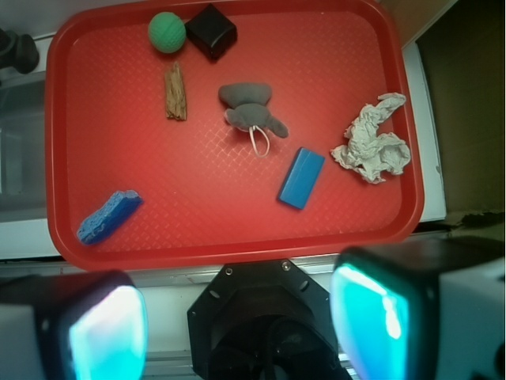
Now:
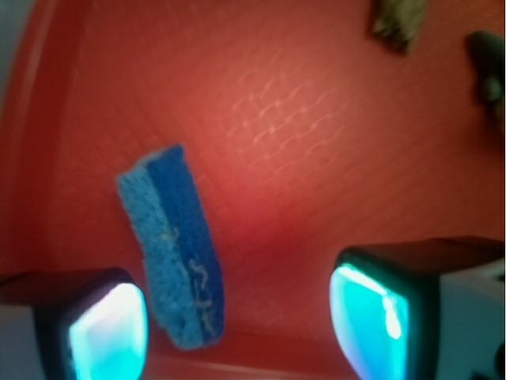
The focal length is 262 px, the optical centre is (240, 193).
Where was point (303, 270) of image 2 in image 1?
[171, 221]
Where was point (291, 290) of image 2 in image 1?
[168, 231]
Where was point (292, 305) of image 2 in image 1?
[170, 237]
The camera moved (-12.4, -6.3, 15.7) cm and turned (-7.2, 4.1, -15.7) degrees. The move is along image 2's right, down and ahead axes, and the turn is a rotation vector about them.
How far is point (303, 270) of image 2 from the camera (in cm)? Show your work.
Same point in image 1: (171, 221)
Lens distortion: small
Corrected for the turn = (171, 221) rotated by (7.2, -4.1, 15.7) degrees = (150, 166)
Disparity in x = 150 - 303 = -153 px
Pixels from centre = 150 - 240 = -90 px
Depth = (focal length * move right - pixels from centre * move ahead) / disparity = (262 * (-12.4) - (-90) * 15.7) / (-153) = (-3248.8 - (-1413)) / (-153) = -1835.8 / (-153) = 12.0 cm
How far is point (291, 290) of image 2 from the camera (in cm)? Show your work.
Same point in image 1: (168, 231)
Lens distortion: small
Corrected for the turn = (168, 231) rotated by (7.2, -4.1, 15.7) degrees = (145, 175)
Disparity in x = 145 - 291 = -146 px
Pixels from centre = 145 - 240 = -95 px
Depth = (focal length * move right - pixels from centre * move ahead) / disparity = (262 * (-12.4) - (-95) * 15.7) / (-146) = (-3248.8 - (-1491.5)) / (-146) = -1757.3 / (-146) = 12.0 cm
